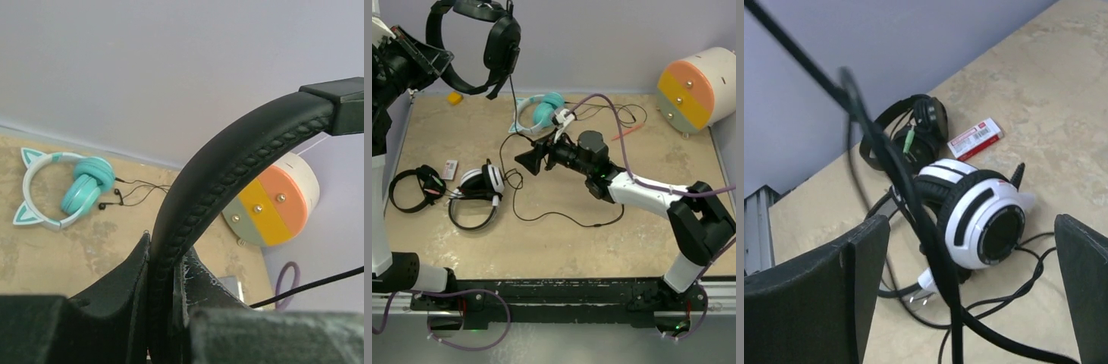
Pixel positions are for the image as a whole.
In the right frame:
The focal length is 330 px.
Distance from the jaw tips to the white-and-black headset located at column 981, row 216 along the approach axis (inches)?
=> 3.5 in
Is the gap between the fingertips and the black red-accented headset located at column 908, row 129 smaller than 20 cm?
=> no
